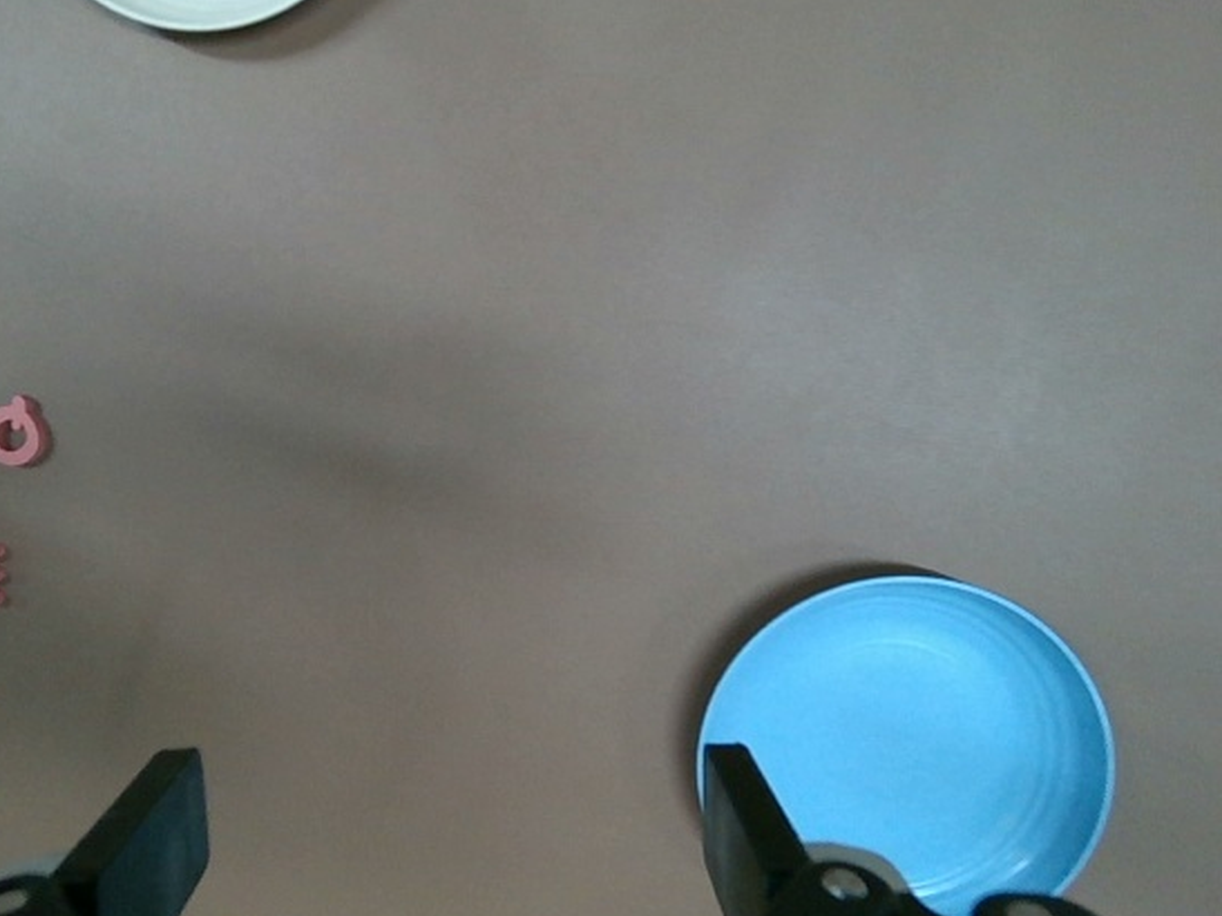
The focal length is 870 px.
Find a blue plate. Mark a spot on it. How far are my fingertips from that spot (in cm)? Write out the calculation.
Where the fingertips would meet: pixel (454, 758), depth ≈ 16.4 cm
Blue plate: pixel (921, 724), depth ≈ 43.8 cm
Ahead = object depth − fingertip depth = 43.8 − 16.4 = 27.4 cm
Right of the fingertips ≈ 22.0 cm
Down from the fingertips ≈ 8.4 cm
Distance = √(ahead² + right² + down²) = √(27.4² + 22.0² + 8.4²) = 36.1 cm
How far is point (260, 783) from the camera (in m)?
0.484
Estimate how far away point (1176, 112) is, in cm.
39.7
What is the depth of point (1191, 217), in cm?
40.2
